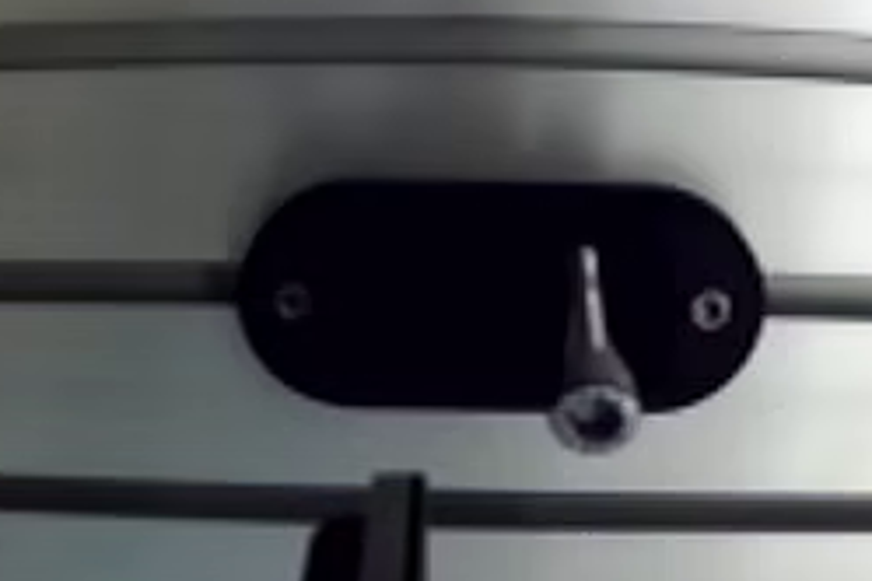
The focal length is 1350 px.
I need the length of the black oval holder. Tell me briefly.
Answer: Approximately 10.4cm.
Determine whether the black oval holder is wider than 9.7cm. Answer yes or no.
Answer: no
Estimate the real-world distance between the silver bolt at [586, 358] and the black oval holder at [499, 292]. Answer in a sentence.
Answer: It comes to 3.5cm.
